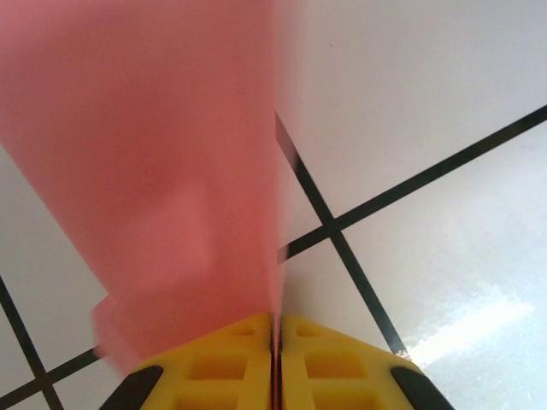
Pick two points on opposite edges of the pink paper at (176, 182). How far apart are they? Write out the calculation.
Physical size ≈ 7.7 cm
Opposite edges: (33, 187), (276, 180)
Size in the image = sqrt((276 - 33)^2 + (187 - 180)^2) = 243 px
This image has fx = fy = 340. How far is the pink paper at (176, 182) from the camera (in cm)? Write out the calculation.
Distance from the camera = focal length * physical size / size in the image = 340 * 7.7 / 243 = 10.8 cm
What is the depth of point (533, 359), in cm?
9.5
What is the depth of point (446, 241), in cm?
9.7
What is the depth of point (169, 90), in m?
0.101
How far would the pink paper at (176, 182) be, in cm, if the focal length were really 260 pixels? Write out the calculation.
Distance from the camera = focal length * physical size / size in the image = 260 * 7.7 / 243 = 8.2 cm
